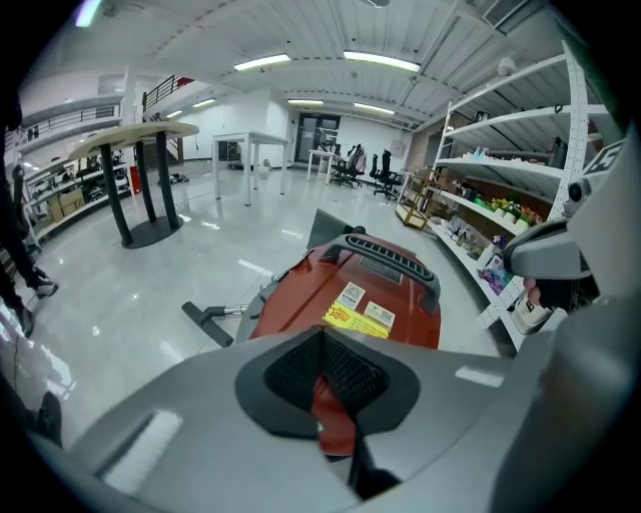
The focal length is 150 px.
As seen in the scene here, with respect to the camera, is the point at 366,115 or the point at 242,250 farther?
the point at 366,115

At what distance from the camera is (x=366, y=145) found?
4516mm

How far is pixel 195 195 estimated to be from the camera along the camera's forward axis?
1.627 m

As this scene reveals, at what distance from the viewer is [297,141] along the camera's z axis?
16.686ft

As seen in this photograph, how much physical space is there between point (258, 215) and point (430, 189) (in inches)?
90.03

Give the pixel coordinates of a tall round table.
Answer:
[139, 139]

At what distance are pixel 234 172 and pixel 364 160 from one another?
346.0cm

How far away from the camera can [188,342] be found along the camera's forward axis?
39.4cm

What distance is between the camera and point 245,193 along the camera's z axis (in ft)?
4.685

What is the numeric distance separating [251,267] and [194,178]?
3463mm

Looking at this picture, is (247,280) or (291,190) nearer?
(247,280)

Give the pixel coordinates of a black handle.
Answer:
[396, 254]

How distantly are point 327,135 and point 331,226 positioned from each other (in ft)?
20.137

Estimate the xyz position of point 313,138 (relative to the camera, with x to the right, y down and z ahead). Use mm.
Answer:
(-207, -4345, 4890)

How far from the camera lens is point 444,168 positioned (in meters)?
2.109

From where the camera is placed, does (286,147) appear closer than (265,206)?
No

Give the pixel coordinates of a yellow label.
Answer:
[360,322]

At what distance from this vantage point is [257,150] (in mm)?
1860

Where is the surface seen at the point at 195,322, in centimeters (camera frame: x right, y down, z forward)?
(-44.9, 24.7, 43.4)

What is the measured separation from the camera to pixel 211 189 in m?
1.901
